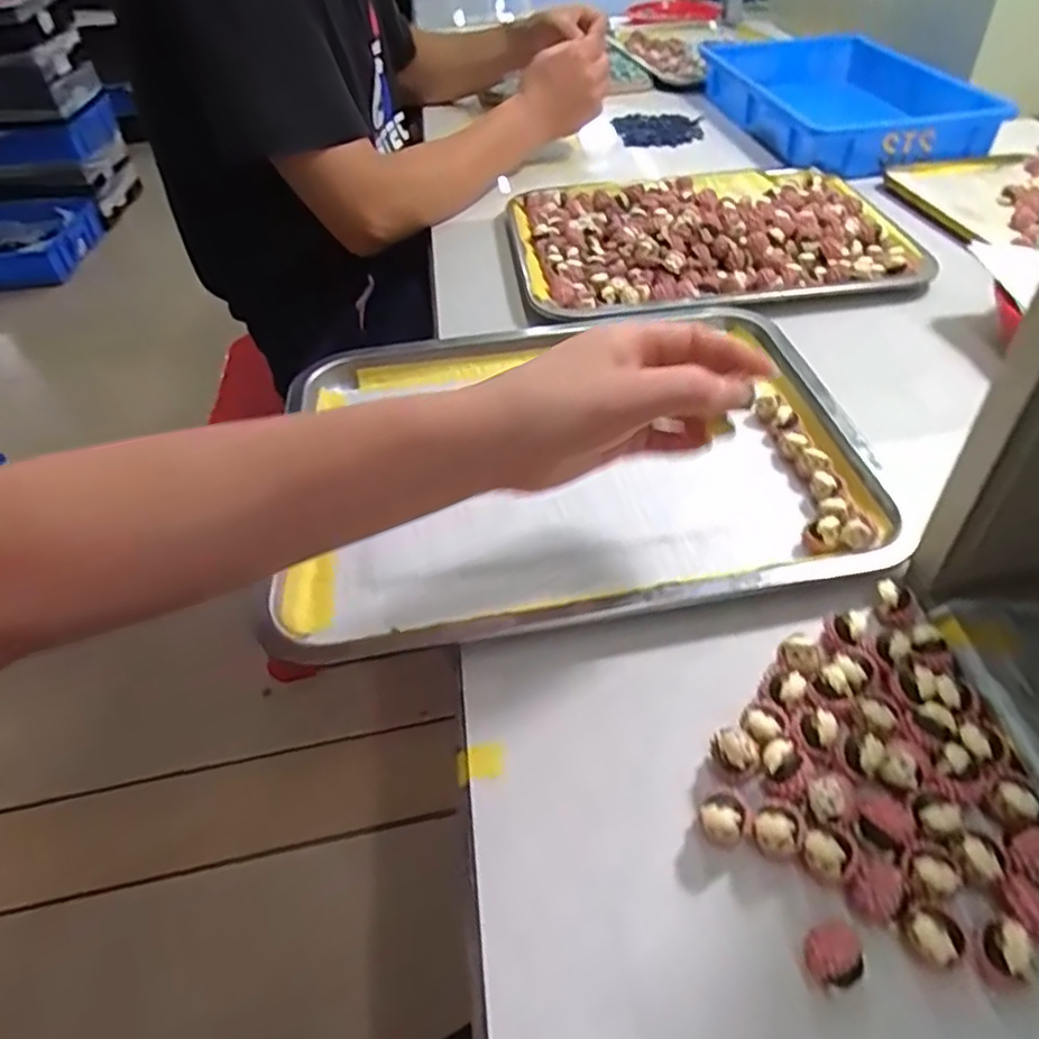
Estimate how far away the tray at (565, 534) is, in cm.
44.4
